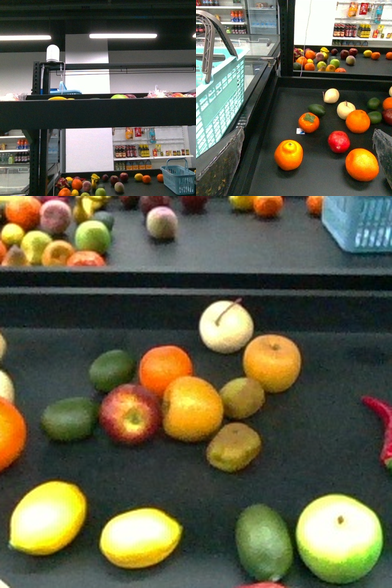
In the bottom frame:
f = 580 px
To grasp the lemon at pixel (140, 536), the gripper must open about 5.9 centimetres.
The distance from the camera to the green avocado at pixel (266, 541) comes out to 57.5 centimetres.
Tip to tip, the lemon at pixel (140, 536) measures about 8.4 centimetres.
